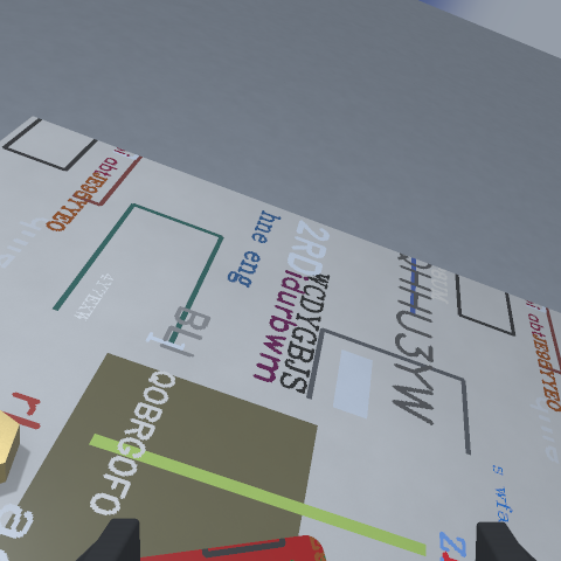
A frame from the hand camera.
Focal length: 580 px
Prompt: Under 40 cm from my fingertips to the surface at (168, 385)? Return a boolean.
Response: True

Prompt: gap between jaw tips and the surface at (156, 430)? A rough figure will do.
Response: Around 16 cm.

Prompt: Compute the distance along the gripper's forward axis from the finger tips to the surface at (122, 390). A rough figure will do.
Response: Around 15 cm.

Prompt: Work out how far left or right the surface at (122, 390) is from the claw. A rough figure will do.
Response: Left by 10 cm.

